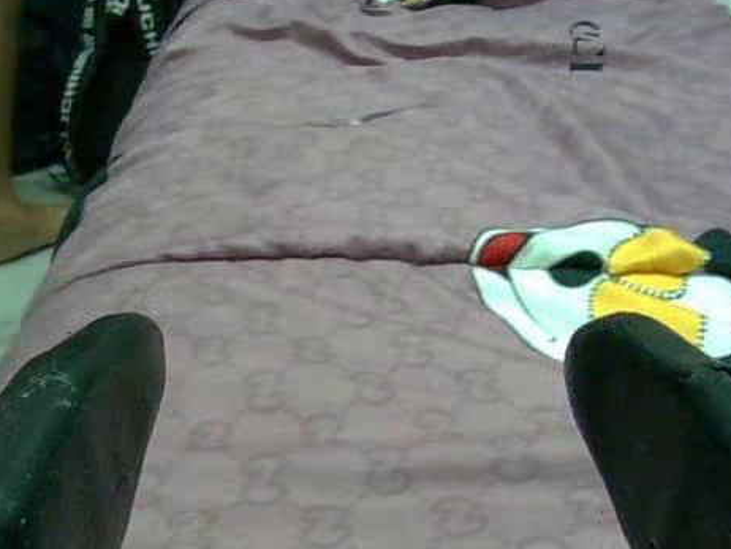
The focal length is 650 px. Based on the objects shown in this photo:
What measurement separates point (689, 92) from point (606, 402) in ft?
1.411

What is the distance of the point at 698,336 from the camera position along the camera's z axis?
0.235 meters

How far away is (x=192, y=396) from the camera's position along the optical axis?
0.652ft

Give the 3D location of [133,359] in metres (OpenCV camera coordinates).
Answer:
(-0.032, 0.012, 0.087)

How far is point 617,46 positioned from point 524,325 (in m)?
0.334

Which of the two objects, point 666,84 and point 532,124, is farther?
point 666,84

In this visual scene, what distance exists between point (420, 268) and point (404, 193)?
0.193 feet

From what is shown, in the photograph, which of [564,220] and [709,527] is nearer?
[709,527]

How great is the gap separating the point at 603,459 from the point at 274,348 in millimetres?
134

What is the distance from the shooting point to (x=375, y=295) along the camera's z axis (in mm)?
242

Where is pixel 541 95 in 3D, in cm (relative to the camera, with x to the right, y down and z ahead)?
(11.3, -11.5, 42.9)

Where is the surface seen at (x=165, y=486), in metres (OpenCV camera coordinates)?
(-0.056, 0.060, 0.176)

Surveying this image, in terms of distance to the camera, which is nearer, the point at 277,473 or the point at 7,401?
the point at 7,401

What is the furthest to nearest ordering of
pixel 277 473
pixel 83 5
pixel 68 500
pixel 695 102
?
pixel 83 5, pixel 695 102, pixel 277 473, pixel 68 500

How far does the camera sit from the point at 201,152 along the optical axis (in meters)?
0.348

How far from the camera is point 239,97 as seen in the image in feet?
1.348

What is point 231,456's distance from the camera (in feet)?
0.600

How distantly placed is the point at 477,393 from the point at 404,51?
1.174 ft

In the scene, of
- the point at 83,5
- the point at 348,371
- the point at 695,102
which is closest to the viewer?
the point at 348,371

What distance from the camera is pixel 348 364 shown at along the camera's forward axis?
206mm

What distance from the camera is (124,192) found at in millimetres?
327

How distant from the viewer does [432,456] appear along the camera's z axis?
0.180 meters

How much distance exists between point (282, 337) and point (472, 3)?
19.43 inches
